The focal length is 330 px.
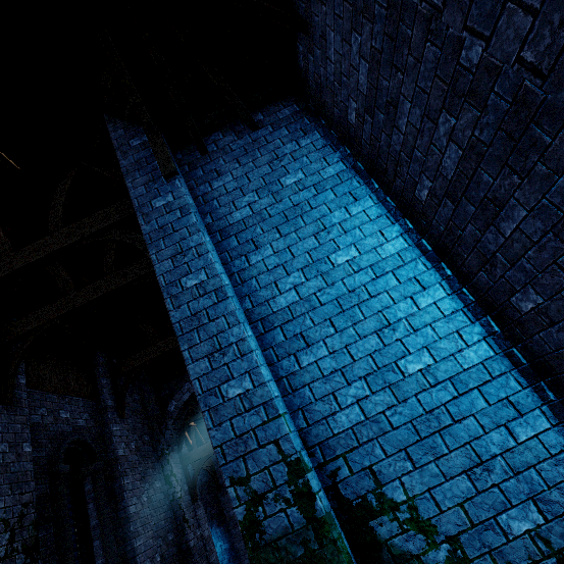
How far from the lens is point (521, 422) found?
3.20m

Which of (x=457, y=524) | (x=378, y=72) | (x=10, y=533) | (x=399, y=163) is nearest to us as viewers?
(x=457, y=524)

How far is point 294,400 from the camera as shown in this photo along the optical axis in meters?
3.57

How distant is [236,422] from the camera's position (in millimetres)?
3271

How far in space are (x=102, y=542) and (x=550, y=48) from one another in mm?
10384

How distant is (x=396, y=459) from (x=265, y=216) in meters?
3.40

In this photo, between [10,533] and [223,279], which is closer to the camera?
[223,279]

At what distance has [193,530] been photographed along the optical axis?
10517mm

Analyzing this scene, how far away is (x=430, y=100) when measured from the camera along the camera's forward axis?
10.2ft

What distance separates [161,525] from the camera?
949cm

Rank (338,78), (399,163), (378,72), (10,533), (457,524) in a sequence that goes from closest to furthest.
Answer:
(457,524), (378,72), (399,163), (338,78), (10,533)

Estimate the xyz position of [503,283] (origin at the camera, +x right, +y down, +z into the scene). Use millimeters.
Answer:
(2145, 17, 3279)

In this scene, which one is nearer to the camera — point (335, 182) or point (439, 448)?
point (439, 448)

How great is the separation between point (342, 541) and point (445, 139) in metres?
3.72

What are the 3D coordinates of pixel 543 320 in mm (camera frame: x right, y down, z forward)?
(2334, 354, 3020)

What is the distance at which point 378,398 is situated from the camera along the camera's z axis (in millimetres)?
3468

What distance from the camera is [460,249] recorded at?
12.0ft

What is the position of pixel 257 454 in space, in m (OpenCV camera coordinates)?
(-0.25, 1.69, 3.11)

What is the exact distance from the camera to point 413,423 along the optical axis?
10.9 feet

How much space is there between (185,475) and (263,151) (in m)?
11.9

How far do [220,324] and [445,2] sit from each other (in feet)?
10.5

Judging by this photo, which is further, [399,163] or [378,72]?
[399,163]

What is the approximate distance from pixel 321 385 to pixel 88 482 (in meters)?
7.61
